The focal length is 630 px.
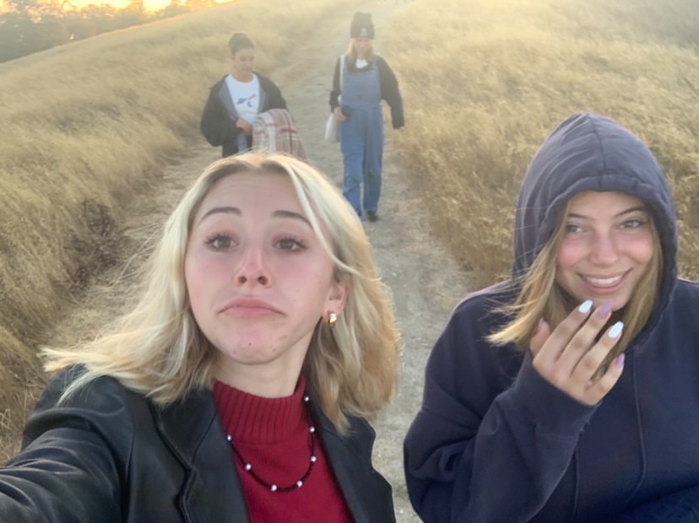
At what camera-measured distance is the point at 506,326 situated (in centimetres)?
178

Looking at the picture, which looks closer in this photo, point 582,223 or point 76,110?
point 582,223

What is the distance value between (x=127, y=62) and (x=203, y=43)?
287 centimetres

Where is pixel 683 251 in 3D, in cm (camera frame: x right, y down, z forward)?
(249, -7, 468)

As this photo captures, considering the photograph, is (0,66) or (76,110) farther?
(0,66)

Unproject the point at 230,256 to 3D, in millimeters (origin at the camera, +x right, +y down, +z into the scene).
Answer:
(-285, -11, 1507)

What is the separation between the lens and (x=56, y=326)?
15.1ft

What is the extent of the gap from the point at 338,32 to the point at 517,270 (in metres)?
21.2

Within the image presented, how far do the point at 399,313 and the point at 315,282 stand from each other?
11.0ft

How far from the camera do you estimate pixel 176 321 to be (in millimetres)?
1605

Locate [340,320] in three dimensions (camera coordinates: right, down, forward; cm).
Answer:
(-3, 18, 190)

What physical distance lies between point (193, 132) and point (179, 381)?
9.69 meters

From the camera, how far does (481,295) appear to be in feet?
6.13

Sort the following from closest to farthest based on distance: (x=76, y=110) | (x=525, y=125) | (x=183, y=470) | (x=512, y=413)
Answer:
1. (x=183, y=470)
2. (x=512, y=413)
3. (x=525, y=125)
4. (x=76, y=110)

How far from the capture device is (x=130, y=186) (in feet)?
25.0

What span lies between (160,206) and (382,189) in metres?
2.61

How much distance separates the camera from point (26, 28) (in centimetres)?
3297

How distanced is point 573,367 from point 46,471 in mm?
1166

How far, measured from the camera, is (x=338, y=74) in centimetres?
604

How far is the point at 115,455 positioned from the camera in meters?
1.25

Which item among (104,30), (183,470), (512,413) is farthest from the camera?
(104,30)

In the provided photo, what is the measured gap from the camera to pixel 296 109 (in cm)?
1201

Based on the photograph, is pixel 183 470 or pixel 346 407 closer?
pixel 183 470
